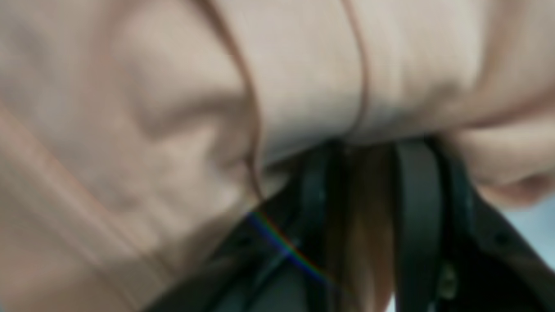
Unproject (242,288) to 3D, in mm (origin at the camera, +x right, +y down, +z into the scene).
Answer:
(-5, 22, 76)

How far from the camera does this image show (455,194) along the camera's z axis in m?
0.083

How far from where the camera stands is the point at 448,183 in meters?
0.086

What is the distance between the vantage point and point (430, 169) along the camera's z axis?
0.287ft

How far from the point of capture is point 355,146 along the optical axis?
107 millimetres

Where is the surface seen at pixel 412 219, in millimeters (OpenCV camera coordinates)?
(26, 12, 83)

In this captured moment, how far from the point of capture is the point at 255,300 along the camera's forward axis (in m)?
0.077

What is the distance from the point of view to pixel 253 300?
3.02 inches

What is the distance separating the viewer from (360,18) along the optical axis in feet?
0.331

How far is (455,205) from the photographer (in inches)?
3.21

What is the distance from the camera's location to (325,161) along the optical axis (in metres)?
0.096
